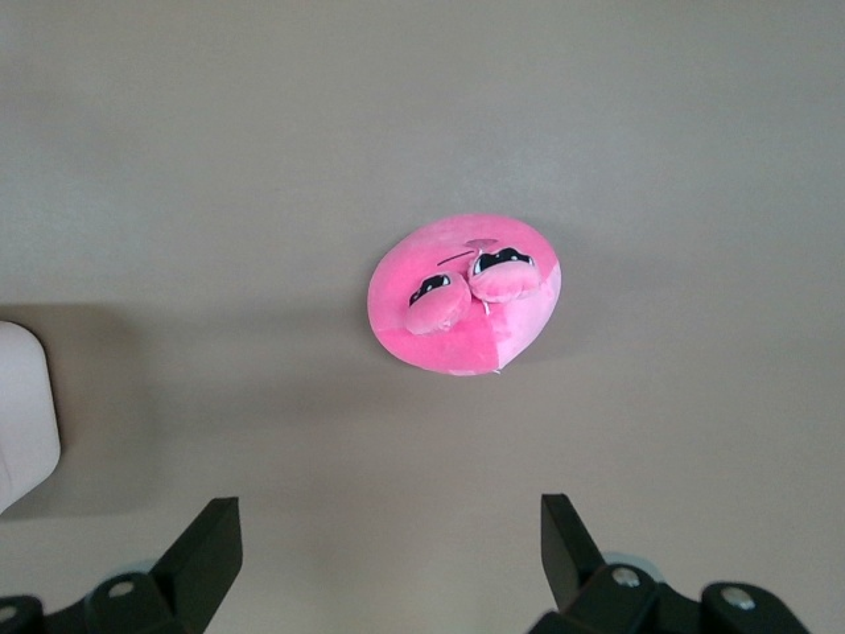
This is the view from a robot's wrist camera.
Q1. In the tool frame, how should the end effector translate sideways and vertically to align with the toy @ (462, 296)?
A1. right by 1.6 inches, then up by 2.0 inches

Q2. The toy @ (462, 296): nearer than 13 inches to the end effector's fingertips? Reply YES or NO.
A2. YES

